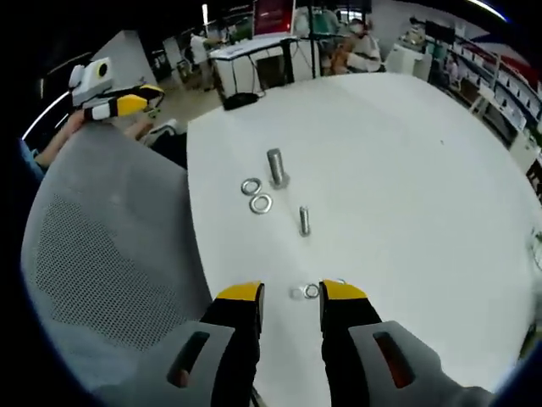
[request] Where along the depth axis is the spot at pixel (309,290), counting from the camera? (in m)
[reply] Looks like 0.200 m.
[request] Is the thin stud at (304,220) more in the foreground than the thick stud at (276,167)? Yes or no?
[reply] Yes.
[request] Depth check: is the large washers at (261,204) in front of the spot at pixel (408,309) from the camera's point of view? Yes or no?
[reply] No.
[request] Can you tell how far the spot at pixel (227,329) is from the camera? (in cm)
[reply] The camera is 6.0 cm from the spot at pixel (227,329).
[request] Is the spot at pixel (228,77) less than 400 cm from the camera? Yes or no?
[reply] Yes.
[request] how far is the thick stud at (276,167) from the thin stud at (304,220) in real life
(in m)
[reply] About 0.093 m apart.
